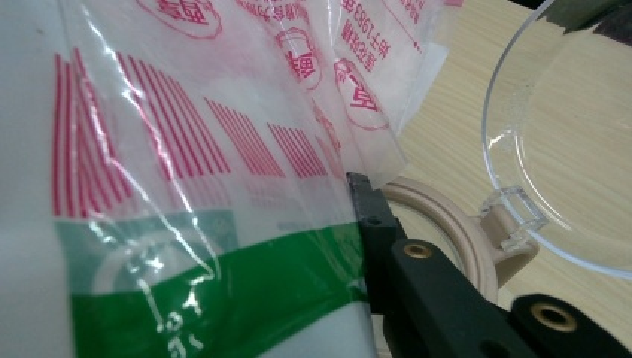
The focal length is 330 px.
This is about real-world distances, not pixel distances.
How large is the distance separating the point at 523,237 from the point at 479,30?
36.9 cm

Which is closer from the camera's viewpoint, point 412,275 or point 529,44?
point 412,275

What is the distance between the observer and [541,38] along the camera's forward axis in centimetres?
10.1

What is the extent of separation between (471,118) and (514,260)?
20.5 centimetres

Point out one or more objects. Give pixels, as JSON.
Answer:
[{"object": "film", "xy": [187, 149]}]

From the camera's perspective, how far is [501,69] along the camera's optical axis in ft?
0.359

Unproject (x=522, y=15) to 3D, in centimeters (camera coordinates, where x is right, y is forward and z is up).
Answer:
(27.1, 42.0, 21.3)

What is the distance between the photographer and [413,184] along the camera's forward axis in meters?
0.126

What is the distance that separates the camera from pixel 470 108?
30.7cm

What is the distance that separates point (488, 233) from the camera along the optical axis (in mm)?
123

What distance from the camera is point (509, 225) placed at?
11.5 centimetres

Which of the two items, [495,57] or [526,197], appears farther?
[495,57]

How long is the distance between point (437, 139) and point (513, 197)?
6.90 inches

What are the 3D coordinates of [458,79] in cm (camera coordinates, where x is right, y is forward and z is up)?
(14.8, 33.5, 10.3)

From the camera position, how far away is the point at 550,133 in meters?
0.284

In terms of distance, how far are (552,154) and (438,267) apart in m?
0.268

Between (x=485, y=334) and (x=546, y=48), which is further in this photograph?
(x=546, y=48)

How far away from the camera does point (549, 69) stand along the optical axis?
109mm
